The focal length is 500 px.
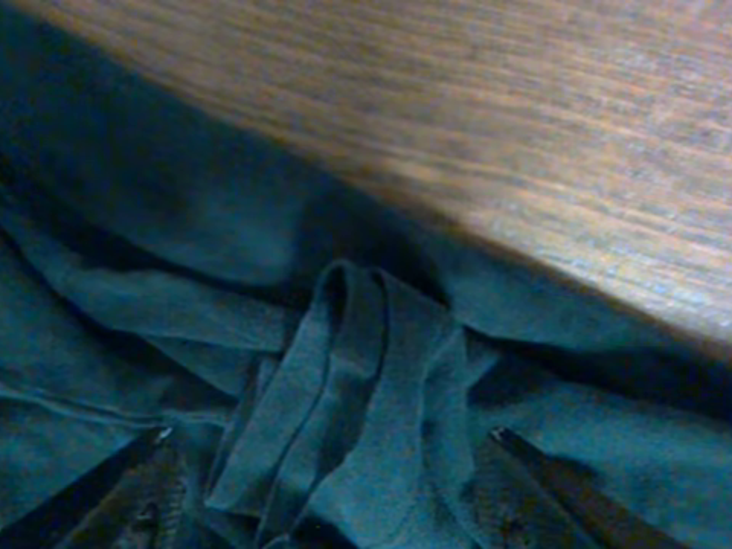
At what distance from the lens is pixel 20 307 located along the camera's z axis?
130 millimetres

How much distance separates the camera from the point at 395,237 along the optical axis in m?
0.135

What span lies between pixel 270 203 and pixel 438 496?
0.093 metres

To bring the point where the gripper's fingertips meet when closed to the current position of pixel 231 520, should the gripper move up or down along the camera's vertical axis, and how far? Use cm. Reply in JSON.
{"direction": "down", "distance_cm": 4.1}

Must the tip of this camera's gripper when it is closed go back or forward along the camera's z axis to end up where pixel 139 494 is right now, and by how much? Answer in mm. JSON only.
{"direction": "back", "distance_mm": 19}

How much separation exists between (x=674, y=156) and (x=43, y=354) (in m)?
0.174

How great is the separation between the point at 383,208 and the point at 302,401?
0.056 m

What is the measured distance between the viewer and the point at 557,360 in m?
0.136

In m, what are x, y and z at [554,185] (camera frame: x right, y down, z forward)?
(0.048, -0.023, 0.130)

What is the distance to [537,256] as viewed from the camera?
134 mm

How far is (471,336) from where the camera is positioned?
13.4cm

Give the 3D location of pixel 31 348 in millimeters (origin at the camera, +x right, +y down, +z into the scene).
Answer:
(-94, 21, 132)

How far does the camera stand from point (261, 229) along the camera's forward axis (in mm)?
136

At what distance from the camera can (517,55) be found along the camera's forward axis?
12.5 centimetres

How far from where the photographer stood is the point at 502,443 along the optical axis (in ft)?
0.287

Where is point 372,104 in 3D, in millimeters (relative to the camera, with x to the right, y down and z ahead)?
(2, -45, 132)

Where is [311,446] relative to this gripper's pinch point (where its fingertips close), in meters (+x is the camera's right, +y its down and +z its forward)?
(-0.007, 0.011, 0.036)

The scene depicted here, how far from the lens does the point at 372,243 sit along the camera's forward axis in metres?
0.135

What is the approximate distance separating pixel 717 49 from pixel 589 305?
0.217 feet

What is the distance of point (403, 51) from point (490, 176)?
1.55 inches

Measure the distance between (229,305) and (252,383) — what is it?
0.023 metres

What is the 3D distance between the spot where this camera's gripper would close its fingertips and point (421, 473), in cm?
4.7
